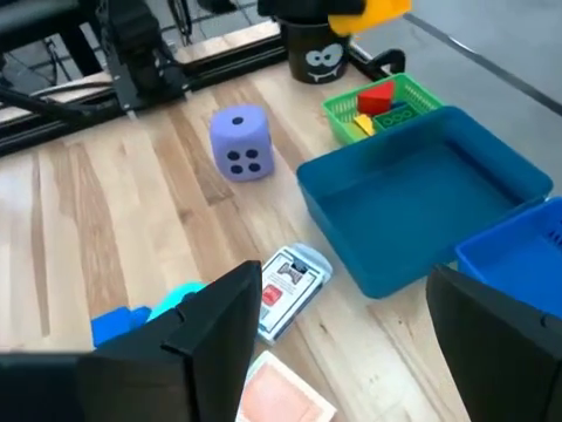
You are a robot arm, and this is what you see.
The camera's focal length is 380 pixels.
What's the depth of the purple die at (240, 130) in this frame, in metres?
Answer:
Approx. 0.507 metres.
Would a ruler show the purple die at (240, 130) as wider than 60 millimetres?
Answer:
Yes.
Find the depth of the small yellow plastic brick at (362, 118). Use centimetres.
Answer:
Approx. 57.8 centimetres.
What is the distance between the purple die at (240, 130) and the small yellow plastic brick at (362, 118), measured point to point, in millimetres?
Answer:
Approx. 189 millimetres.
